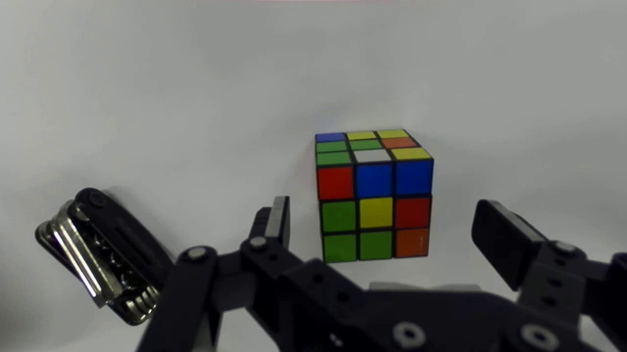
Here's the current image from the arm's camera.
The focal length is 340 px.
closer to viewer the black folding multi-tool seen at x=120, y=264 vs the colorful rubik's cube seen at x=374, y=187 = the colorful rubik's cube
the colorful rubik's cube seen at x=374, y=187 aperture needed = 5.2 centimeters
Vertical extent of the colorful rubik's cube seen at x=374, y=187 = 5.3 centimeters
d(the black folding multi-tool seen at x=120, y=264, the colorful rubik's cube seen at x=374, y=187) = 15.9 centimeters
